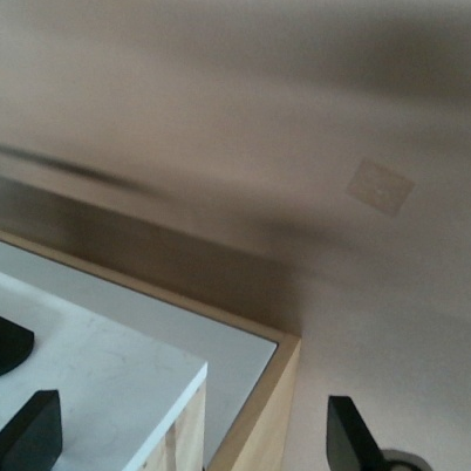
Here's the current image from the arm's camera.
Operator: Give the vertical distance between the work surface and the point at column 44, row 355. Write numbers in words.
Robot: Fourteen centimetres
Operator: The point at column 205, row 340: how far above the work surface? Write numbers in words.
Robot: Three centimetres
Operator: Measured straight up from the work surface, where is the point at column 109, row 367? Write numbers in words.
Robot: Thirteen centimetres
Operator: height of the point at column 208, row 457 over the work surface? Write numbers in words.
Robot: Ten centimetres
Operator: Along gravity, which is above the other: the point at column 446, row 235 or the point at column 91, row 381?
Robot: The point at column 91, row 381
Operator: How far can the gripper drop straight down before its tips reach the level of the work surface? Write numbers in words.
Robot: Thirteen centimetres
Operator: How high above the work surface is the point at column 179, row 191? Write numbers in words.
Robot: Zero centimetres
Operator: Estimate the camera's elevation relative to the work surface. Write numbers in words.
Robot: Twenty-two centimetres
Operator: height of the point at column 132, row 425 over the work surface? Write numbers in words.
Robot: Fifteen centimetres
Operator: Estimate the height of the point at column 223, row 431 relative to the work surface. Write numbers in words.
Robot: Nine centimetres
